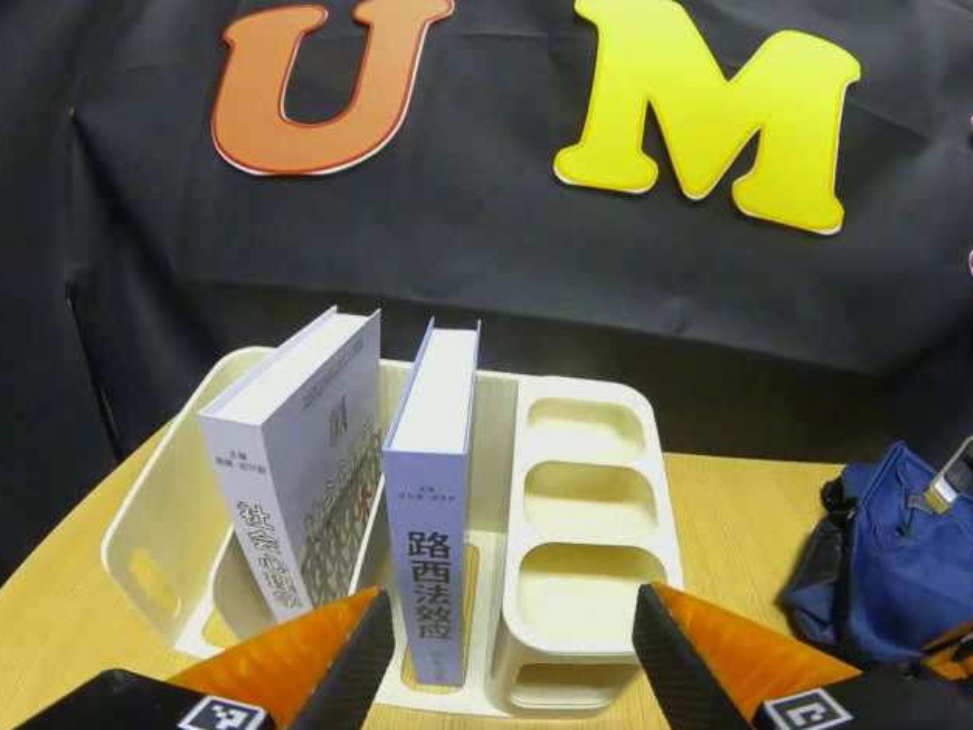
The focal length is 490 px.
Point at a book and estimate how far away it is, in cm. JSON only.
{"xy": [430, 437], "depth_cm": 16.9}
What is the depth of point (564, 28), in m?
0.369
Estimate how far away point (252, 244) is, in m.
0.472
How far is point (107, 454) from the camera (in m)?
0.560
